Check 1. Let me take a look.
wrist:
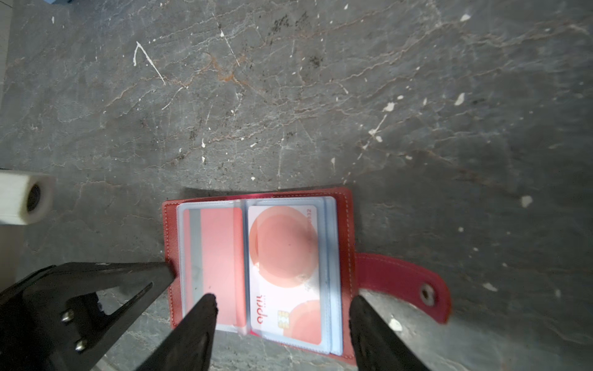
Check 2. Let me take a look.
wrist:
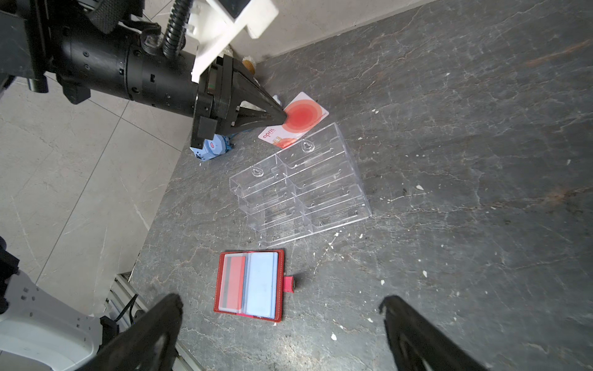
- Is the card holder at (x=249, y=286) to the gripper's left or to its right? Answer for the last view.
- Left
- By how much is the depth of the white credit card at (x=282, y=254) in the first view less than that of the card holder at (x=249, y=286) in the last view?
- 0.235 m
